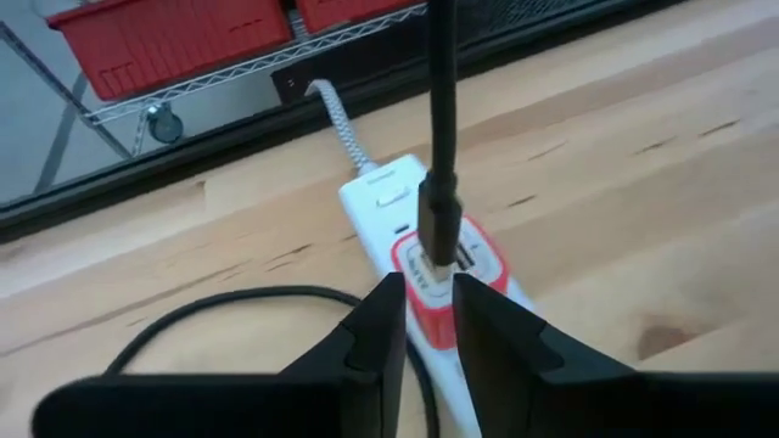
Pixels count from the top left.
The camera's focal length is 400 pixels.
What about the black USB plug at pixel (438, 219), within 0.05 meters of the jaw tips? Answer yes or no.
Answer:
Yes
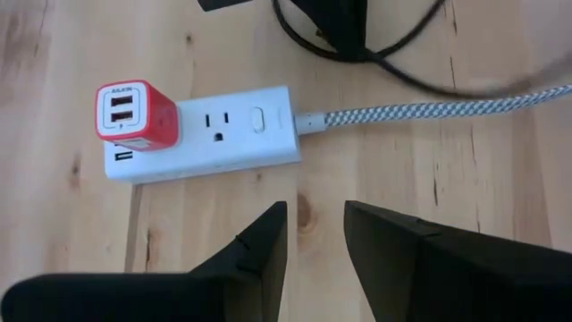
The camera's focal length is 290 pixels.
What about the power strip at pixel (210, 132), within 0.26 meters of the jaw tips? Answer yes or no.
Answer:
Yes
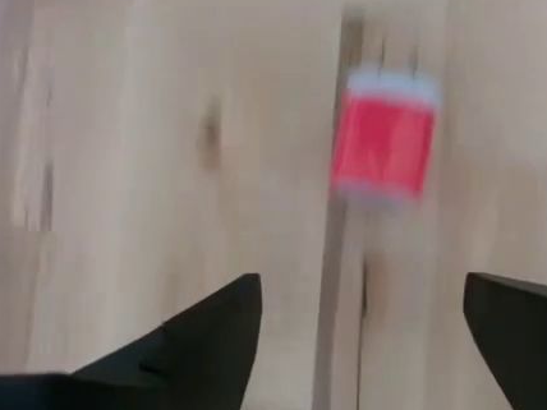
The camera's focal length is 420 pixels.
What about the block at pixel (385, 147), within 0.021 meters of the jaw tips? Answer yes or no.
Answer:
No
